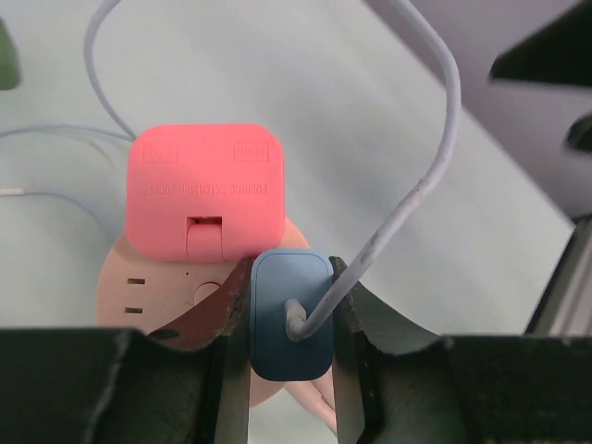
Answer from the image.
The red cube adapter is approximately 0.05m in width.
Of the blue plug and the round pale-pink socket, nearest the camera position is the blue plug.
